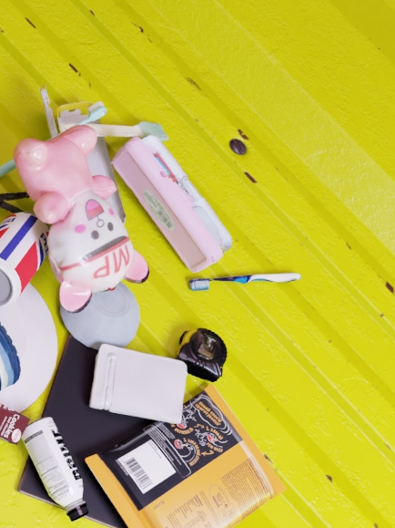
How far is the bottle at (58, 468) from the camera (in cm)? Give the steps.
Endpoints: (33, 421), (80, 518)
True size ≈ 11.9 cm
Apparent size = √((80 − 33)² + (518 − 421)²) = 108 px
Focal length ≈ 840 px
Distance from the camera = focal length × true size ÷ apparent size = 840 × 11.9 ÷ 108 = 92.6 cm
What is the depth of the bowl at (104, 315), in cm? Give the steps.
Endpoints: (59, 314), (140, 314)
True size ≈ 10.1 cm
Apparent size = 140 − 59 = 81 px
Distance from the camera = focal length × true size ÷ apparent size = 840 × 10.1 ÷ 81 = 104.7 cm
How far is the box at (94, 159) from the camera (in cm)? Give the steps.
Endpoints: (42, 88), (124, 216)
True size ≈ 20.7 cm
Apparent size = √((124 − 42)² + (216 − 88)²) = 152 px
Distance from the camera = focal length × true size ÷ apparent size = 840 × 20.7 ÷ 152 = 114.4 cm
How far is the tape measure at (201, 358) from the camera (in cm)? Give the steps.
Endpoints: (202, 328), (202, 379)
True size ≈ 6.7 cm
Apparent size = 379 − 328 = 51 px
Distance from the camera = focal length × true size ÷ apparent size = 840 × 6.7 ÷ 51 = 110.4 cm
